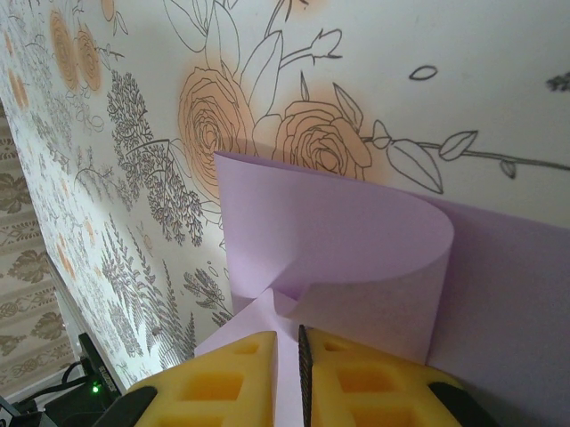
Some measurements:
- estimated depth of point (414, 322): 7 centimeters
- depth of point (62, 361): 72 centimeters
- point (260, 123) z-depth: 9 centimeters
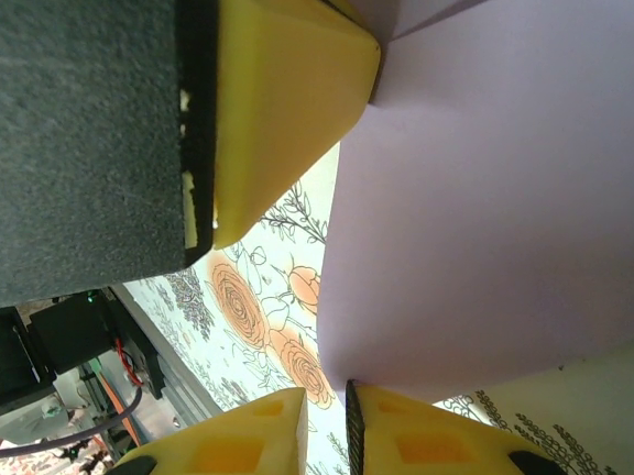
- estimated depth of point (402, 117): 8 centimeters
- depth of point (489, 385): 8 centimeters
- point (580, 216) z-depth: 6 centimeters
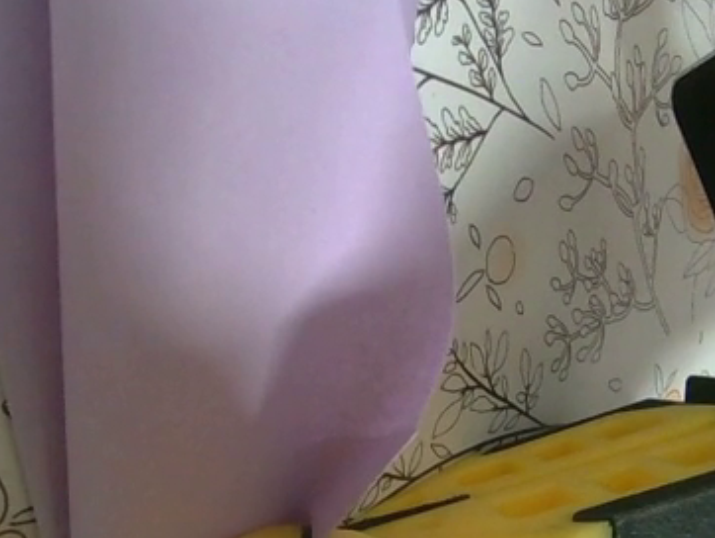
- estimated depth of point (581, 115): 15 centimeters
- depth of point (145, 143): 8 centimeters
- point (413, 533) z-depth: 10 centimeters
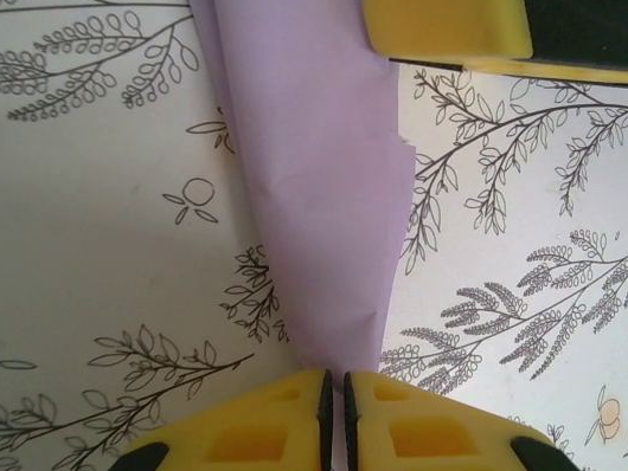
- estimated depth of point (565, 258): 13 centimeters
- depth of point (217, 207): 9 centimeters
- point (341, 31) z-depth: 10 centimeters
